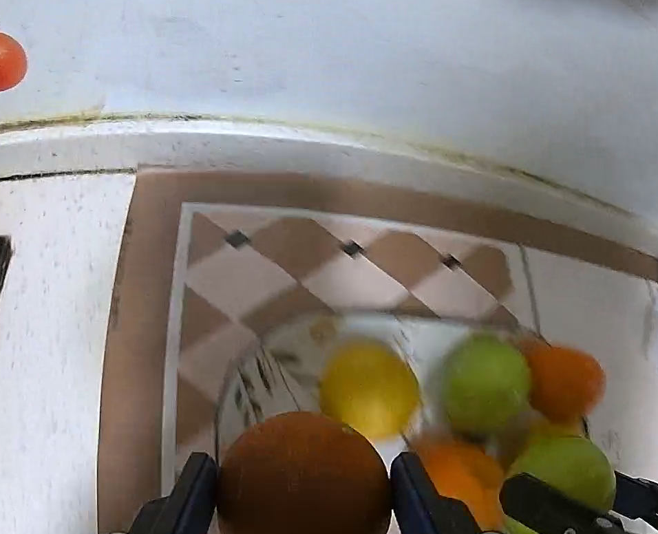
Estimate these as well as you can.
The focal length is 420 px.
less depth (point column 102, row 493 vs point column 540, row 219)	point column 102, row 493
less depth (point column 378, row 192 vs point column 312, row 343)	point column 312, row 343
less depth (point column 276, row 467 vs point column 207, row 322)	point column 276, row 467
